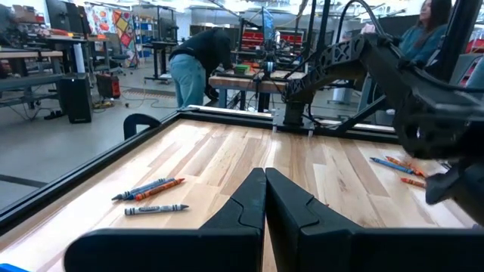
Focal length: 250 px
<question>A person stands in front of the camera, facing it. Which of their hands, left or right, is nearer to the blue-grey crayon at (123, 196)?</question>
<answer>right</answer>
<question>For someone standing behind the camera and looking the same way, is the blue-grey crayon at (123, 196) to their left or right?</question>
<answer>left</answer>
